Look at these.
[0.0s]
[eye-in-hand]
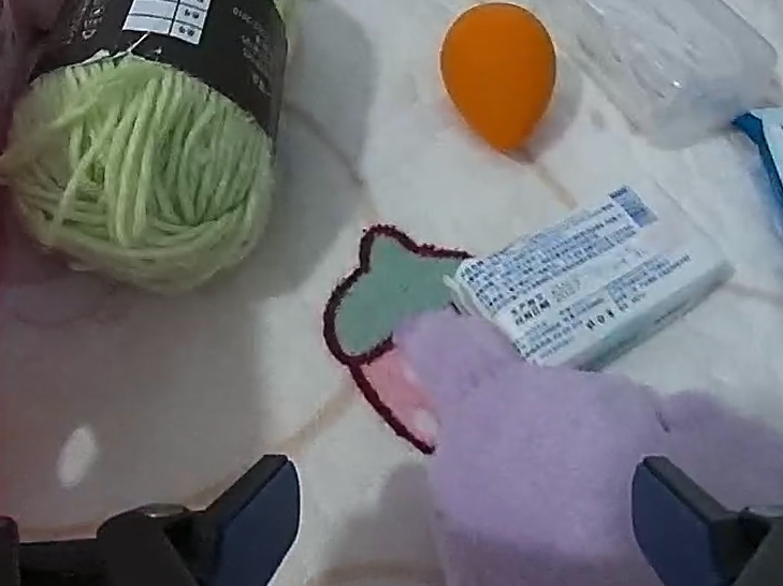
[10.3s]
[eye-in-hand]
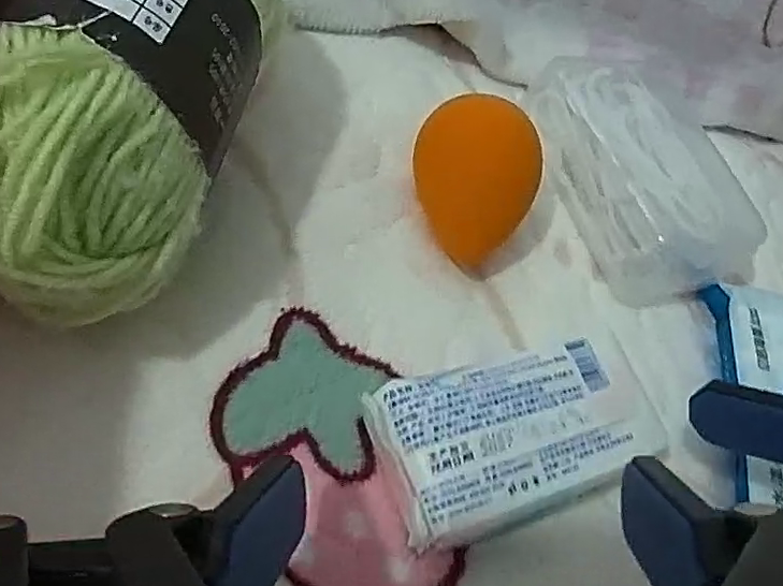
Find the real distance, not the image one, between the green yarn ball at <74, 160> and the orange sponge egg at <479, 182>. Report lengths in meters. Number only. 0.112
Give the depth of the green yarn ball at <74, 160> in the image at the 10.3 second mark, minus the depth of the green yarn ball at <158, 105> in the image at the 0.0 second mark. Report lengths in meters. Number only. -0.038
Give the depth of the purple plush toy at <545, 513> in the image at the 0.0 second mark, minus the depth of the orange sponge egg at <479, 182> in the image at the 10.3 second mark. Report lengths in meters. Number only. -0.027
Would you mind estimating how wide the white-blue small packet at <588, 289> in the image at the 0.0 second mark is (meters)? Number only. 0.043
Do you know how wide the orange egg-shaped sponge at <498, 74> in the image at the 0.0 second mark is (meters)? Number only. 0.040
